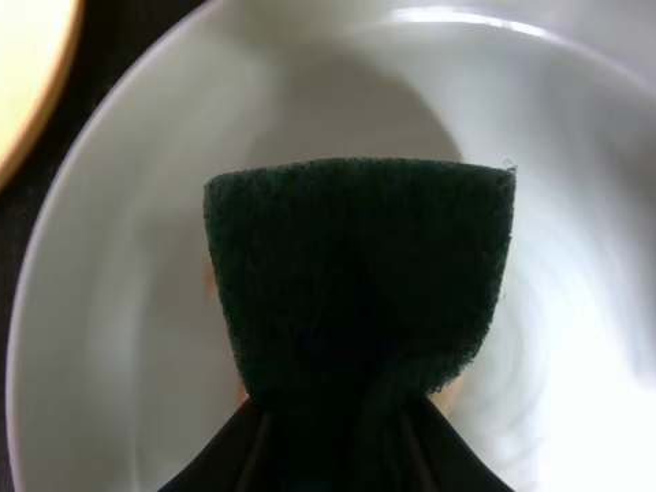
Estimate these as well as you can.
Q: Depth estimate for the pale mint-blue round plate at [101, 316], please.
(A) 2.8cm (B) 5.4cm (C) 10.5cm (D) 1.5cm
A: C
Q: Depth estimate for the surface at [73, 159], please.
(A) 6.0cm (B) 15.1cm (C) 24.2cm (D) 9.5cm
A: D
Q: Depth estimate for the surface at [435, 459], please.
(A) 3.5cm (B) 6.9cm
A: B
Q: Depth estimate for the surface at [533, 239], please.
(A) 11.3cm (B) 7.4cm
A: A
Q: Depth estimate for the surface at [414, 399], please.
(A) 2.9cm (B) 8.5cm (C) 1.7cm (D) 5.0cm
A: B
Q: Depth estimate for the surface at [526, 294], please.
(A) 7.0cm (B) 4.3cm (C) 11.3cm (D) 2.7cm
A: C
